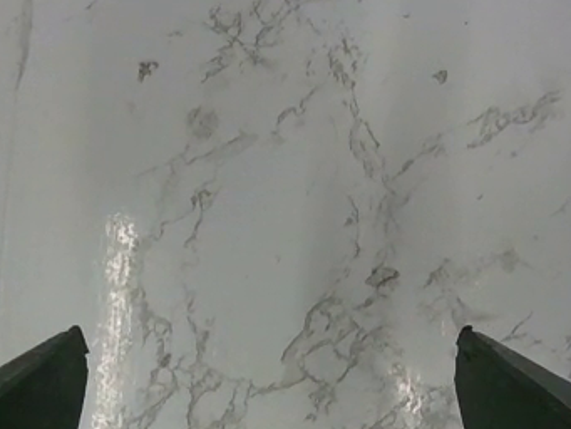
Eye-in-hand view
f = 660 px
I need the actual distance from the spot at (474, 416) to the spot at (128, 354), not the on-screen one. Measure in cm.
17.4
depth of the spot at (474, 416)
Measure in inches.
5.3
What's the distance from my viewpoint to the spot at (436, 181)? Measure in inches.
10.3
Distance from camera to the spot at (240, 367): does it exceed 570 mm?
No.
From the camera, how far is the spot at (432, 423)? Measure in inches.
10.2
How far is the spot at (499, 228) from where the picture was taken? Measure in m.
0.260
